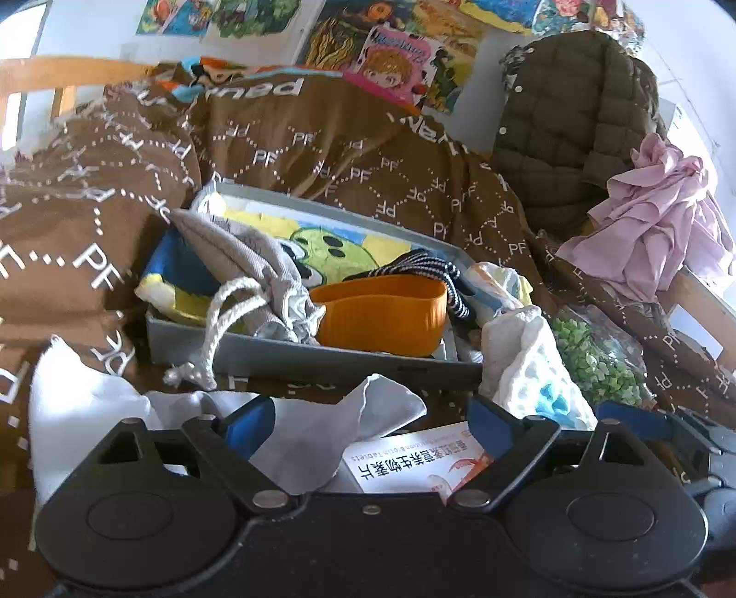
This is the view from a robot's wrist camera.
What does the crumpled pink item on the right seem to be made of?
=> Soft fabric
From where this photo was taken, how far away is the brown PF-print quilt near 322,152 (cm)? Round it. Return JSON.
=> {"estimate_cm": 46}
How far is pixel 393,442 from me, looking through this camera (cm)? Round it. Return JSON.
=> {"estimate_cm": 15}
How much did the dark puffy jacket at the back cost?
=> I can't tell the jacket's price from a photo.
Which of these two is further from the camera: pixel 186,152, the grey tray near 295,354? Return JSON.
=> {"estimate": "pixel 186,152"}
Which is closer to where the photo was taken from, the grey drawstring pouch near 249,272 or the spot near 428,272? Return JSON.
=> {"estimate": "grey drawstring pouch"}
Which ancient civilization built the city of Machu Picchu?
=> The Inca
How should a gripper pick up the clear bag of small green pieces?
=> Grip it gently by a loose part of the plastic so the bag doesn't tear and spill.
